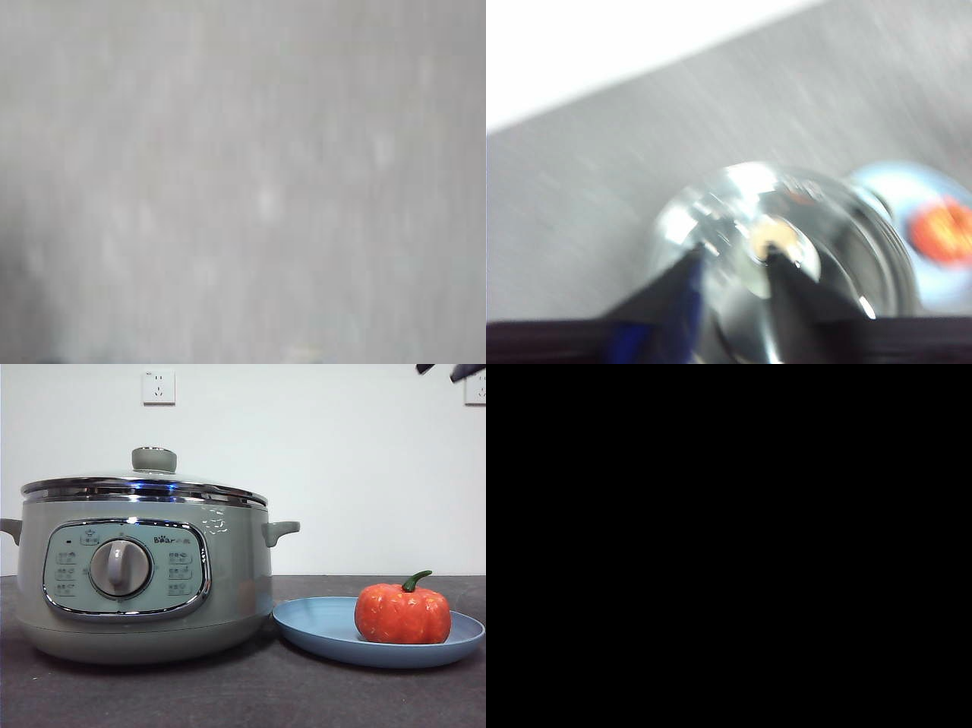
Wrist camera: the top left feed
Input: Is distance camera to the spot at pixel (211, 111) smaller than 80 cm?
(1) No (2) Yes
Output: 2
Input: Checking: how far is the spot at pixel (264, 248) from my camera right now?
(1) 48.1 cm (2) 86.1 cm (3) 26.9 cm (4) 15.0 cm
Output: 1
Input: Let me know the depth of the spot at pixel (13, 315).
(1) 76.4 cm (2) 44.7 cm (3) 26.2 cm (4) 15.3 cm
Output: 2
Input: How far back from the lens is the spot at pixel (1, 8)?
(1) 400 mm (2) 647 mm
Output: 2
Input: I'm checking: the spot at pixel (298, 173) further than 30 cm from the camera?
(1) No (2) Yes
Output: 2
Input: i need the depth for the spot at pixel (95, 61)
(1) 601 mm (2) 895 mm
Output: 1
